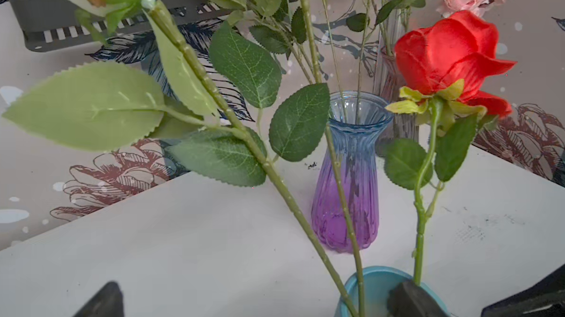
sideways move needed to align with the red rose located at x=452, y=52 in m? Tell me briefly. I'd say 0.130 meters to the right.
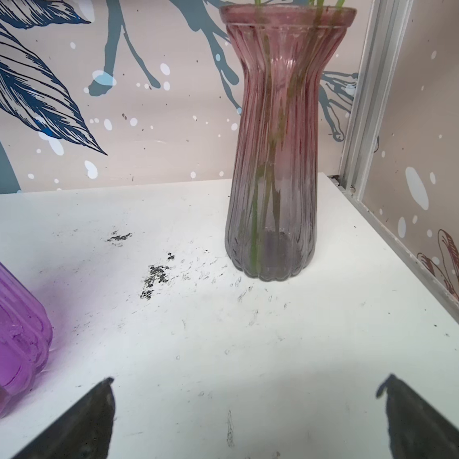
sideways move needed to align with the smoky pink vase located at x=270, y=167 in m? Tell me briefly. I'd say 0.019 meters to the right.
